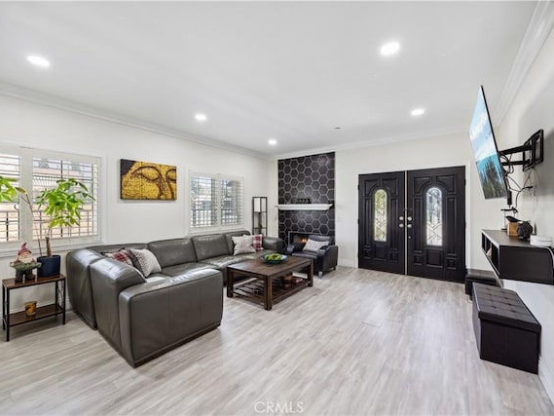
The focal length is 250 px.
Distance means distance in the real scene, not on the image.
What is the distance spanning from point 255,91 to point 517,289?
3627 mm

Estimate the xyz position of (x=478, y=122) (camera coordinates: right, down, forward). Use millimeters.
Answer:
(1726, -733, 2184)

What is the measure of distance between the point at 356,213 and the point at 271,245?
6.38 ft

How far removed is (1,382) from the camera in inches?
74.5

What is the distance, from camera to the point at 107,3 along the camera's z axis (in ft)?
5.55

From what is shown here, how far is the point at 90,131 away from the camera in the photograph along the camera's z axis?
11.2 ft

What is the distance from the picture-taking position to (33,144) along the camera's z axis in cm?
297

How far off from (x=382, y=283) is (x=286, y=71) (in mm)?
3658

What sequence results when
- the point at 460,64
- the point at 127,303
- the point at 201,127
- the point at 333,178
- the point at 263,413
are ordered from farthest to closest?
the point at 333,178, the point at 201,127, the point at 460,64, the point at 127,303, the point at 263,413

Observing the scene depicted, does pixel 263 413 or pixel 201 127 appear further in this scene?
pixel 201 127

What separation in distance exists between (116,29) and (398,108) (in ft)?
10.9

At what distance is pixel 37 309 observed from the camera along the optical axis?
286 centimetres

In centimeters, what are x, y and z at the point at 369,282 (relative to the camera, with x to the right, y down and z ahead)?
(161, 129, 443)

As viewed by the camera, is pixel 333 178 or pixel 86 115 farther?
pixel 333 178

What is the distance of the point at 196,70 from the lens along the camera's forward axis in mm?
2520

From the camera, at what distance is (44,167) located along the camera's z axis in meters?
3.04

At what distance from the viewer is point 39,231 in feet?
9.75

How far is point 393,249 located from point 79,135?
17.9ft

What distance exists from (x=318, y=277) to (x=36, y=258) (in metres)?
4.03

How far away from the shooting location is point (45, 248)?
3045 mm

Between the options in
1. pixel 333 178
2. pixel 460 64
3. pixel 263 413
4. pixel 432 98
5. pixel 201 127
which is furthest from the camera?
pixel 333 178

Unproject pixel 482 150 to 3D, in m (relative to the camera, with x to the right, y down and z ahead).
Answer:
(1.81, -0.50, 2.24)

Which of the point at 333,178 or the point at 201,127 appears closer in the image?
the point at 201,127
